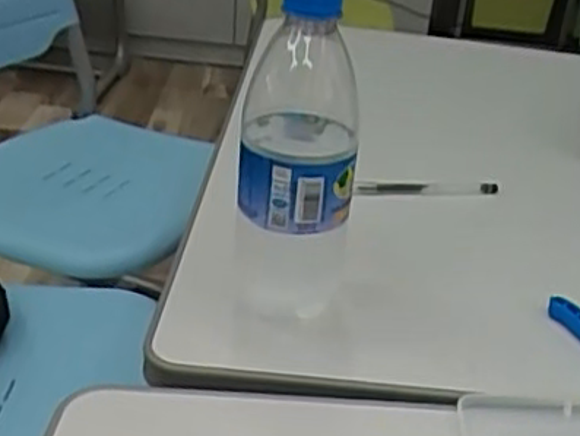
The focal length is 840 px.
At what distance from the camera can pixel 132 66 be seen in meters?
2.57

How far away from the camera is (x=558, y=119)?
1.13 metres

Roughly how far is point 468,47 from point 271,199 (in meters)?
0.61

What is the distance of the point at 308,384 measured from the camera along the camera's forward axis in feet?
1.52

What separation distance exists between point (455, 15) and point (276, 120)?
1.13 metres

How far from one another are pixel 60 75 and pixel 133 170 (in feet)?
3.41

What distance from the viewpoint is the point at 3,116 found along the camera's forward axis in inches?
85.42

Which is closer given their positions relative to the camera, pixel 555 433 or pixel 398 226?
pixel 555 433

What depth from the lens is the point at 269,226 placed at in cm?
47.2

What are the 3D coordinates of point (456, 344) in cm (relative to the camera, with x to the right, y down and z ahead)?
(10.3, 7.8, 50.6)

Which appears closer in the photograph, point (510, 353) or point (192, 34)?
point (510, 353)

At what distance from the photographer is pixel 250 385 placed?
0.47 meters

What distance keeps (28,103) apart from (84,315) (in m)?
1.44

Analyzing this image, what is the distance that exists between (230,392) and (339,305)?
11.8 centimetres

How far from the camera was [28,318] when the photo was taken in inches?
36.38

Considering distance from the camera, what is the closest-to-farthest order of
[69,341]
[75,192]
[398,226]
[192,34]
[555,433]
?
[555,433]
[398,226]
[69,341]
[75,192]
[192,34]

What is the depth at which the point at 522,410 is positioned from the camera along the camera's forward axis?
44.7cm

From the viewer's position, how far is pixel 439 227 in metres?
0.64

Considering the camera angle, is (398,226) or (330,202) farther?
(398,226)

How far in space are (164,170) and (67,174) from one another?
149 millimetres

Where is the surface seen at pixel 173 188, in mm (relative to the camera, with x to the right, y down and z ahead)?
(-166, -42, 1235)

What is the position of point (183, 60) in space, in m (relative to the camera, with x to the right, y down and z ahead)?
(-0.296, -0.444, 2.427)

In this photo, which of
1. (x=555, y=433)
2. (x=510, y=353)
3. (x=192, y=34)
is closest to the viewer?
(x=555, y=433)
